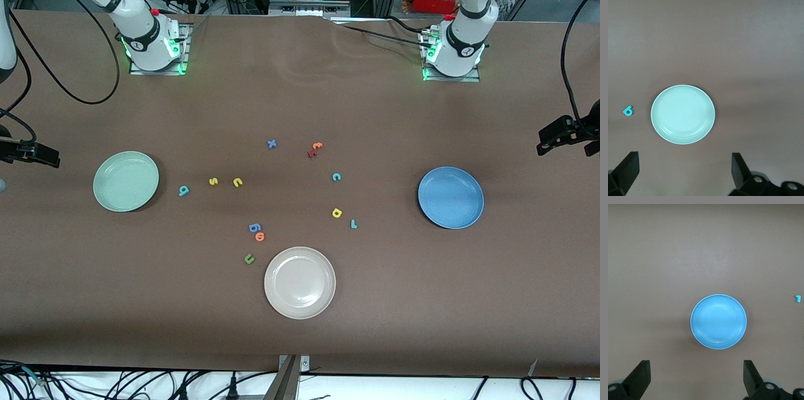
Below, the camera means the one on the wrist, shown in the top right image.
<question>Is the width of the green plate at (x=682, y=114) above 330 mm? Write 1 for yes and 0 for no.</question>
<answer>0</answer>
